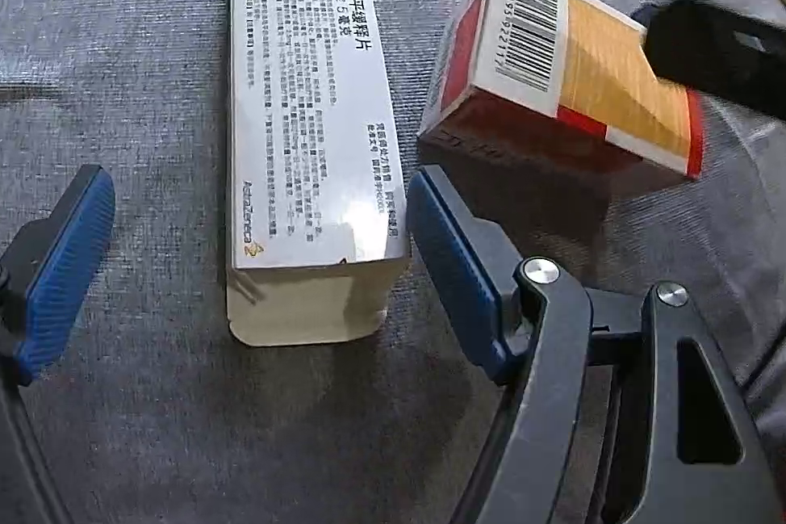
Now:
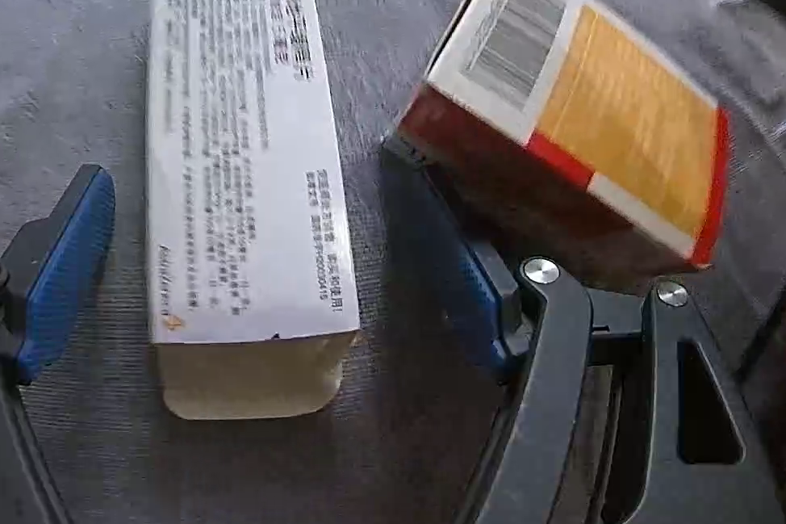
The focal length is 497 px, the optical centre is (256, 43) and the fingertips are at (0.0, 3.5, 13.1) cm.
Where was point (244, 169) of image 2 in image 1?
[317, 118]
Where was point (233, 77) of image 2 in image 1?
[306, 44]
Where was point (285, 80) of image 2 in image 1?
[349, 49]
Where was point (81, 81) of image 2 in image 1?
[158, 45]
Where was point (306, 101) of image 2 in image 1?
[366, 67]
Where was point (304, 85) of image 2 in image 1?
[365, 54]
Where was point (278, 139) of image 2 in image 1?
[344, 96]
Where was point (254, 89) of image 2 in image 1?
[324, 55]
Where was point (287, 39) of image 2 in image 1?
[349, 17]
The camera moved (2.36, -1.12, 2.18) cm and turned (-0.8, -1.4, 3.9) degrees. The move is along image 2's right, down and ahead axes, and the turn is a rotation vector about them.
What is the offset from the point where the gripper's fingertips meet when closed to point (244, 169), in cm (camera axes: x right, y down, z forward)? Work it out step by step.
In image 1: (317, 118)
Lens distortion: small
Corrected for the turn = (317, 118) rotated by (0.8, 1.4, -3.9) degrees = (334, 106)
Disparity in x = 334 − 244 = 90 px
Pixels from centre = 334 − 256 = 78 px
Depth = (focal length × move right − pixels from centre × move ahead) / disparity = (497 × 2.36 − 78 × 2.18) / 90 = (1172.92 − 170.04) / 90 = 1002.88 / 90 = 11.1 cm
Right of the camera = (x − centre x) × depth / focal length = (244 − 256) × 11.1 / 497 = -0.3 cm
Down from the camera = (y − centre y) × depth / focal length = (169 − 43) × 11.1 / 497 = 2.8 cm
From the fingertips = (right, down, depth) − fingertips = (-0.3, 2.8, 11.1) − (0.0, 3.5, 13.1) = (-0.3, -0.7, -2.0) cm
Is that point where the fingertips would close? maybe
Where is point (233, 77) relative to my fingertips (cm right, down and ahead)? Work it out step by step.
In image 1: (306, 44)
Lens distortion: small
Corrected for the turn = (306, 44) rotated by (0.8, 1.4, -3.9) degrees = (318, 33)
Disparity in x = 318 − 233 = 85 px
Pixels from centre = 318 − 256 = 62 px
Depth = (focal length × move right − pixels from centre × move ahead) / disparity = (497 × 2.36 − 62 × 2.18) / 85 = (1172.92 − 135.16) / 85 = 1037.76 / 85 = 12.2 cm
Right of the camera = (x − centre x) × depth / focal length = (233 − 256) × 12.2 / 497 = -0.6 cm
Down from the camera = (y − centre y) × depth / focal length = (77 − 43) × 12.2 / 497 = 0.8 cm
From the fingertips = (right, down, depth) − fingertips = (-0.6, 0.8, 12.2) − (0.0, 3.5, 13.1) = (-0.6, -2.7, -0.9) cm
Is that point where the fingertips would close? no
